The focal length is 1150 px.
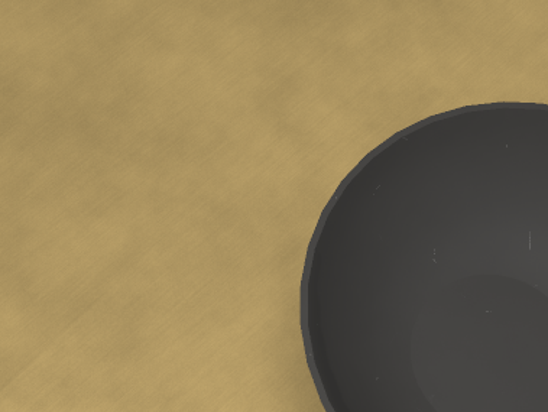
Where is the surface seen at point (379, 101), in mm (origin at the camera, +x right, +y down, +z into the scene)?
(51, -50, 569)

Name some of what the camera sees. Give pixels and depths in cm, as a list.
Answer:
- bowl [535,328]: 52.5 cm

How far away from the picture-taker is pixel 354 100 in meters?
0.57

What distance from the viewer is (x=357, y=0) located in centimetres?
59.0

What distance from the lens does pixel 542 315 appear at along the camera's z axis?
52.8 cm

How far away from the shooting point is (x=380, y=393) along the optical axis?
0.50 meters

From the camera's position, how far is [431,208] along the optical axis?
525mm

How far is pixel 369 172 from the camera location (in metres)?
0.49

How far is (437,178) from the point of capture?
20.44 inches

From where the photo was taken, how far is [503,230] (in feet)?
1.76
